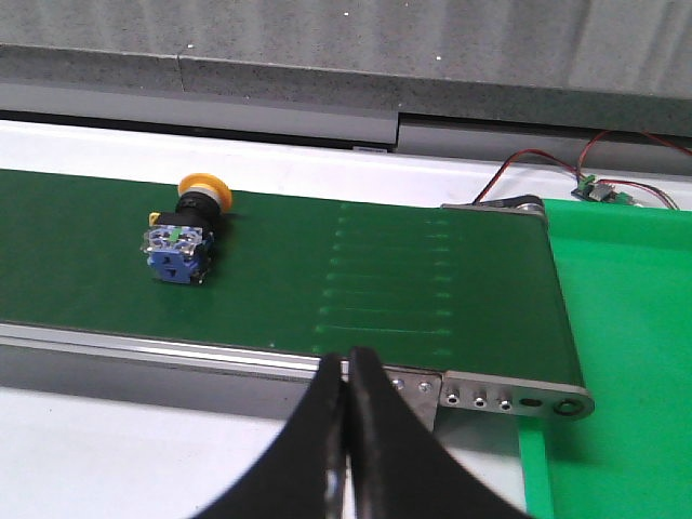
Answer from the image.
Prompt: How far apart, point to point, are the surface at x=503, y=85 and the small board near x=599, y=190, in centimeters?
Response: 12.7 centimeters

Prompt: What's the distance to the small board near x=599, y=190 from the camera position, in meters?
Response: Close to 0.475 meters.

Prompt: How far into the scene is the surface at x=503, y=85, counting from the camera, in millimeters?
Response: 465 millimeters from the camera.

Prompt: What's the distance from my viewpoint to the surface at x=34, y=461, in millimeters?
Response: Estimated at 313 millimeters.

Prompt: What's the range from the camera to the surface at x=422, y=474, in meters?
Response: Somewhere near 0.069 meters.

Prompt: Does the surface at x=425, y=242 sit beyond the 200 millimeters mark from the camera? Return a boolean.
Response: True

